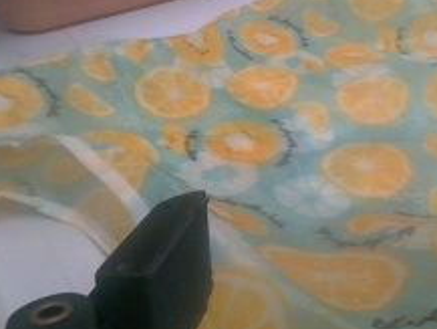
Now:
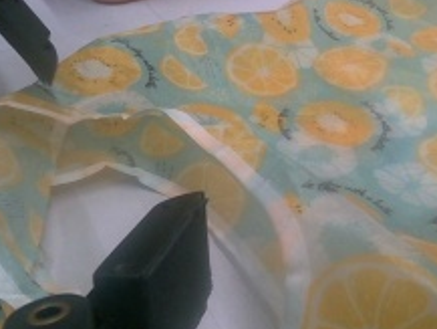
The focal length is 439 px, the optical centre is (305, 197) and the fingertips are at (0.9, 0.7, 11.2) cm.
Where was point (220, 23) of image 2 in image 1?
[130, 48]
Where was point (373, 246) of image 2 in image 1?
[227, 258]
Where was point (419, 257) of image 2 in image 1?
[269, 267]
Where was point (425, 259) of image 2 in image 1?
[275, 269]
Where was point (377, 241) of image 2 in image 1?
[232, 254]
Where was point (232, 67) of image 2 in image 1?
[141, 91]
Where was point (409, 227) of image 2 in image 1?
[294, 238]
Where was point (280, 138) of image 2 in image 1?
[186, 159]
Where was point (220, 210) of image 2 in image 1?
[117, 233]
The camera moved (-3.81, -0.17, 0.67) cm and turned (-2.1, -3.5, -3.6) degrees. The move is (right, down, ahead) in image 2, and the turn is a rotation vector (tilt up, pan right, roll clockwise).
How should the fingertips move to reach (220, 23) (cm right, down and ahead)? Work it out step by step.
In image 1: (130, 48)
Lens distortion: small
Without the rotation = (130, 48) rotated by (2.1, 3.5, 3.6) degrees = (168, 23)
Parallax in x = 168 - 220 = -52 px
Pixels from centre = 168 - 305 = -137 px
Depth = (focal length * move right - pixels from centre * move ahead) / parallax = (439 * (-3.81) - (-137) * 0.67) / (-52) = (-1672.59 - (-91.79)) / (-52) = -1580.8 / (-52) = 30.4 cm
Right of the camera = (x - centre x) * depth / focal length = (220 - 305) * 30.4 / 439 = -5.9 cm
Down from the camera = (y - centre y) * depth / focal length = (23 - 197) * 30.4 / 439 = -12.0 cm
Offset = (right, down, depth) - fingertips = (-5.9, -12.0, 30.4) - (0.9, 0.7, 11.2) = (-6.8, -12.7, 19.2) cm
Is that point where the fingertips would close? no
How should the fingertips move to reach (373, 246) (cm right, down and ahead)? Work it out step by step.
In image 1: (227, 258)
Lens distortion: small
Without the rotation = (227, 258) rotated by (2.1, 3.5, 3.6) degrees = (252, 237)
Parallax in x = 252 - 373 = -121 px
Pixels from centre = 252 - 305 = -53 px
Depth = (focal length * move right - pixels from centre * move ahead) / parallax = (439 * (-3.81) - (-53) * 0.67) / (-121) = (-1672.59 - (-35.51)) / (-121) = -1637.08 / (-121) = 13.5 cm
Right of the camera = (x - centre x) * depth / focal length = (373 - 305) * 13.5 / 439 = 2.1 cm
Down from the camera = (y - centre y) * depth / focal length = (246 - 197) * 13.5 / 439 = 1.5 cm
Offset = (right, down, depth) - fingertips = (2.1, 1.5, 13.5) - (0.9, 0.7, 11.2) = (1.2, 0.8, 2.3) cm
Is that point where the fingertips would close? no
